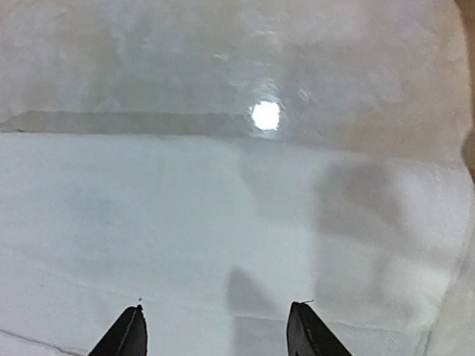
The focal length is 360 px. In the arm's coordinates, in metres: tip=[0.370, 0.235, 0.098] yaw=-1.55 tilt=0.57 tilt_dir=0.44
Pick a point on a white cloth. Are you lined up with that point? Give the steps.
White cloth: at (22, 238)
Where the gripper would land: (259, 253)
Gap right in the picture ≈ -0.166 m
Gap up in the picture ≈ -0.003 m
Picture right, in the arm's axes = (cos(yaw), sin(yaw)) = (cos(-1.55), sin(-1.55)) = (0.021, -1.000)
Picture up, in the arm's axes = (-sin(yaw), cos(yaw)) = (1.000, 0.021)
Move = gap right × picture right + gap up × picture up = -0.166 × (0.021, -1.000) + (-0.003) × (1.000, 0.021) = (-0.006, 0.166) m
Goal = tip + move = (0.370, 0.235) + (-0.006, 0.166) = (0.364, 0.401) m
Length of the move = √((-0.006)² + 0.166²) = 0.166 m
Lined up (within 0.02 m)? 0.166 ≥ 0.02, so no
